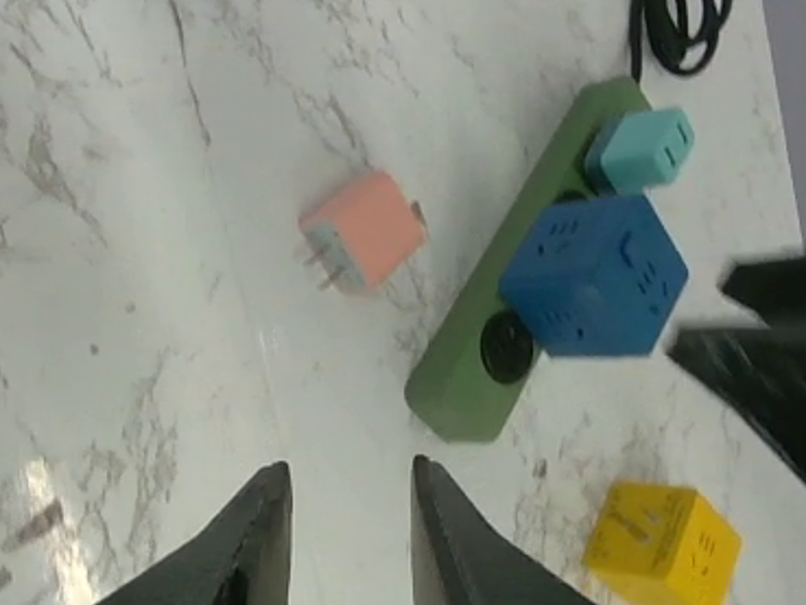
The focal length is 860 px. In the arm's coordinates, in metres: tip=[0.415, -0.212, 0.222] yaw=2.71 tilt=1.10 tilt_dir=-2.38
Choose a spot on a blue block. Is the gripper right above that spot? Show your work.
Blue block: at (595, 280)
Where the gripper would land: (25, 472)
Gap right in the image: about 0.221 m
Gap up in the image: about 0.085 m
Image right, in the arm's axes = (cos(yaw), sin(yaw)) = (cos(2.71), sin(2.71)) = (-0.908, 0.418)
Image up, in the arm's axes = (-sin(yaw), cos(yaw)) = (-0.418, -0.908)
Move = gap right * image right + gap up * image up = 0.221 * (-0.908, 0.418) + 0.085 * (-0.418, -0.908) = (-0.236, 0.015) m
Goal = tip + move = (0.415, -0.212) + (-0.236, 0.015) = (0.179, -0.197) m
Distance to move = sqrt((-0.236)^2 + 0.015^2) = 0.236 m
Lined up (within 0.02 m)? 0.236 >= 0.02, so no
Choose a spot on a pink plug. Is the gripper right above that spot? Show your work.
Pink plug: at (368, 230)
Where the gripper would land: (25, 472)
Gap right in the image: about 0.139 m
Gap up in the image: about 0.108 m
Image right, in the arm's axes = (cos(yaw), sin(yaw)) = (cos(2.71), sin(2.71)) = (-0.908, 0.418)
Image up, in the arm's axes = (-sin(yaw), cos(yaw)) = (-0.418, -0.908)
Move = gap right * image right + gap up * image up = 0.139 * (-0.908, 0.418) + 0.108 * (-0.418, -0.908) = (-0.171, -0.040) m
Goal = tip + move = (0.415, -0.212) + (-0.171, -0.040) = (0.244, -0.252) m
Distance to move = sqrt((-0.171)^2 + (-0.040)^2) = 0.176 m
Lined up (within 0.02 m)? 0.176 >= 0.02, so no
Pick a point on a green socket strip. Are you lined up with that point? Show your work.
Green socket strip: at (468, 378)
Where the gripper would land: (25, 472)
Gap right in the image: about 0.200 m
Gap up in the image: about 0.044 m
Image right, in the arm's axes = (cos(yaw), sin(yaw)) = (cos(2.71), sin(2.71)) = (-0.908, 0.418)
Image up, in the arm's axes = (-sin(yaw), cos(yaw)) = (-0.418, -0.908)
Move = gap right * image right + gap up * image up = 0.200 * (-0.908, 0.418) + 0.044 * (-0.418, -0.908) = (-0.200, 0.044) m
Goal = tip + move = (0.415, -0.212) + (-0.200, 0.044) = (0.215, -0.168) m
Distance to move = sqrt((-0.200)^2 + 0.044^2) = 0.205 m
Lined up (within 0.02 m)? 0.205 >= 0.02, so no
